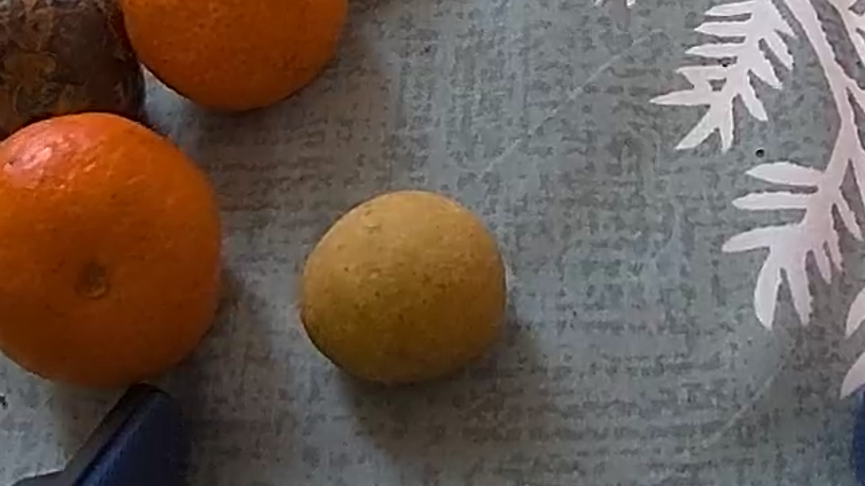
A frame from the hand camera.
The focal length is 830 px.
Would the robot find the small tan round fruit at (403, 284) narrow enough for its fingers, which open to 5.5 cm? Format: JSON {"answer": true}
Along the camera's axes, how far is it from the dark brown fruit at (39, 48) to the small tan round fruit at (403, 284) in each of left/right, up/down and forward/back? (in centimeters) Count right and down and forward as positive. Format: JSON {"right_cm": 6.6, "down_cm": 3.4, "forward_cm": -1.8}
